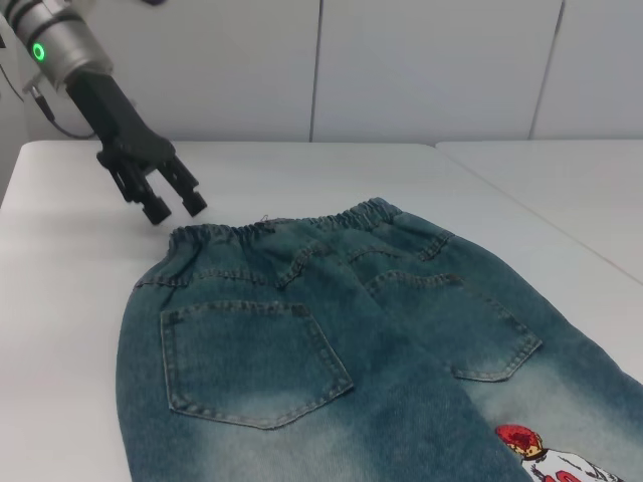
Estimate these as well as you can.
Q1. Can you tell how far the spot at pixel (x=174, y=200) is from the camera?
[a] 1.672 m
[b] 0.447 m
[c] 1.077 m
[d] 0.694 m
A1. d

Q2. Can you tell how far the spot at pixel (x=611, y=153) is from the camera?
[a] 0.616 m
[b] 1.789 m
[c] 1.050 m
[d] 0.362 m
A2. c

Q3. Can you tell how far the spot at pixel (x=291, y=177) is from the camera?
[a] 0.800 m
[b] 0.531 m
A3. a

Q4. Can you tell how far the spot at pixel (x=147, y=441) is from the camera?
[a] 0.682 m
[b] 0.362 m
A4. b

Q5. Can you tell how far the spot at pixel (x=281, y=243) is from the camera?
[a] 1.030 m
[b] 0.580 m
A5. b

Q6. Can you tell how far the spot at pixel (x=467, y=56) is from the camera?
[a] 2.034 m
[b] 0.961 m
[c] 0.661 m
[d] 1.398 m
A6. b

